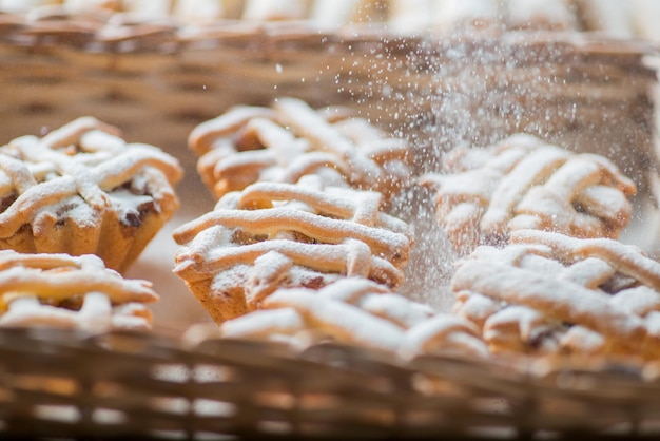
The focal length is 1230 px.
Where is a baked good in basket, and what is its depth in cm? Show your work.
Position in the image: (355, 322)
Opposite edges: (191, 330), (476, 330)
Apparent size = 476 - 191 = 285 px
Real size ~ 8.0 cm
Depth = focal length * real size / apparent size = 1230 * 8.0 / 285 = 34.5 cm
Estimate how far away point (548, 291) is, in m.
0.366
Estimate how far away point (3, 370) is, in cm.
31.3
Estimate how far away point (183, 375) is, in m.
0.318
